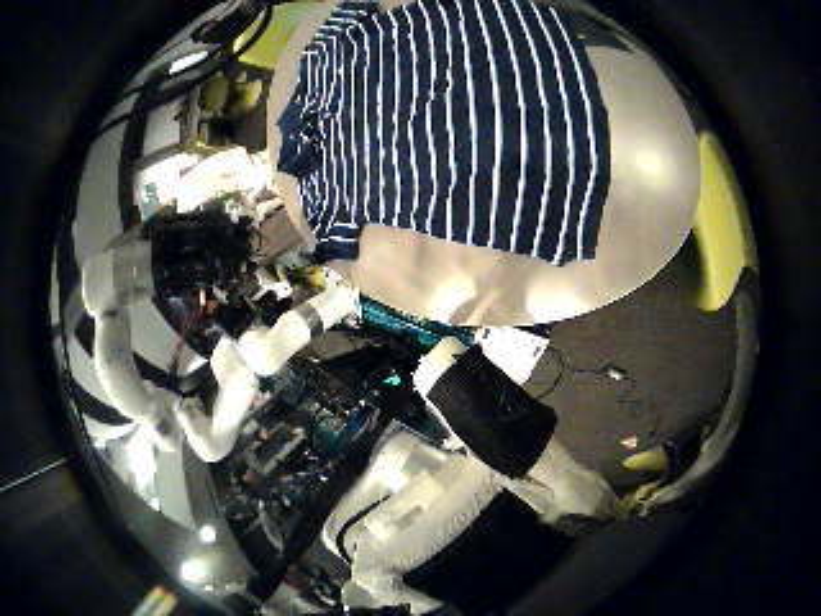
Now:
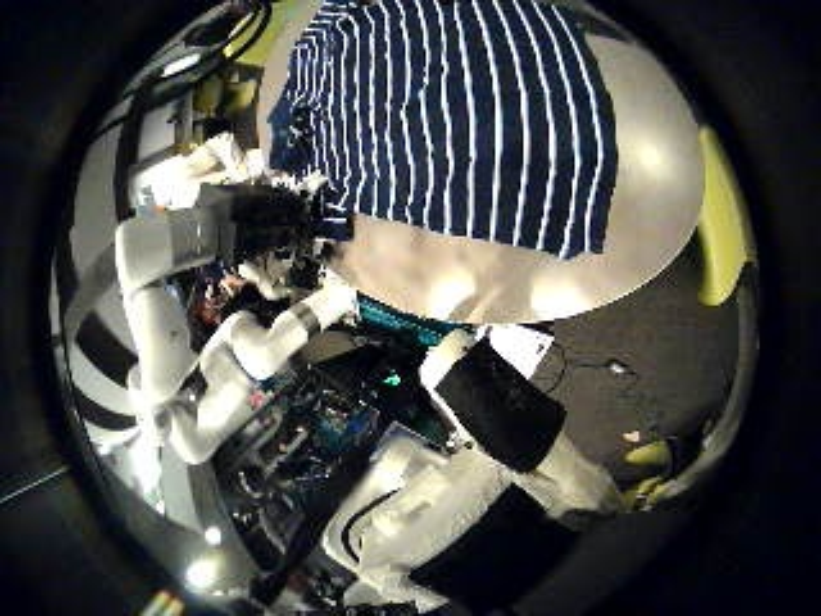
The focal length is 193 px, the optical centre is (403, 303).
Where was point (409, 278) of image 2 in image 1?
[410, 282]
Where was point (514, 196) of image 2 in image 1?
[512, 204]
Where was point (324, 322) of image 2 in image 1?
[327, 322]
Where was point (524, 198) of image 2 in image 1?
[521, 206]
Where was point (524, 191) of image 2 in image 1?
[521, 199]
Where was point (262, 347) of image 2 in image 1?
[265, 347]
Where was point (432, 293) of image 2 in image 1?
[432, 297]
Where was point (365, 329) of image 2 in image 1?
[366, 331]
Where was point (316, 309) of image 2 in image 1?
[320, 309]
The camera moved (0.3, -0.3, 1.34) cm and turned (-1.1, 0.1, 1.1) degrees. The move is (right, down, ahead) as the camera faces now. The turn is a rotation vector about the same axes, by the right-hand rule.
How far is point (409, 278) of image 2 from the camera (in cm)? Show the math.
Match in image 1: (410, 282)
Lens distortion: small
Corrected for the turn = (410, 282) rotated by (1.1, -0.1, -1.1) degrees = (409, 278)
Shift in x = 409 - 409 = 0 px, too small to triangulate
Depth ≈ 32.7 cm
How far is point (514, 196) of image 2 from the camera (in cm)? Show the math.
Match in image 1: (512, 204)
Lens distortion: too large to triangulate
Depth ≈ 17.4 cm
